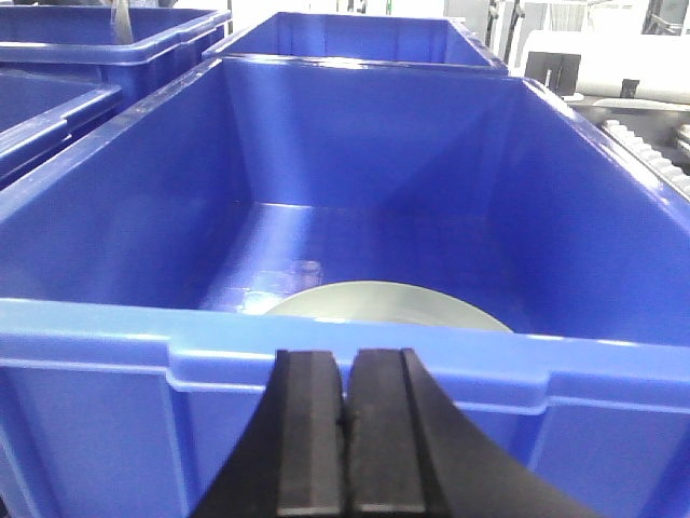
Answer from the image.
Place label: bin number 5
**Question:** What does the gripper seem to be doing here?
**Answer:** It seems to be reaching toward a container to pick up or put down a round, pale item.

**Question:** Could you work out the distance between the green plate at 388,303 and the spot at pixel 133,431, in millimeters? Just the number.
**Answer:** 244

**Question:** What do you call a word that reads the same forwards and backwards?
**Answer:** A palindrome

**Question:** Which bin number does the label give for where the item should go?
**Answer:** The label says the item should go in bin number 5.

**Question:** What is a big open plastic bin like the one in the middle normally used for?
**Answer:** It is normally used for storing or carrying things.

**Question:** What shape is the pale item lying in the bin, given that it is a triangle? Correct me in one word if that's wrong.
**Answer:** Round

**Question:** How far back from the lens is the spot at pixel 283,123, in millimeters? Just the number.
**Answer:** 573

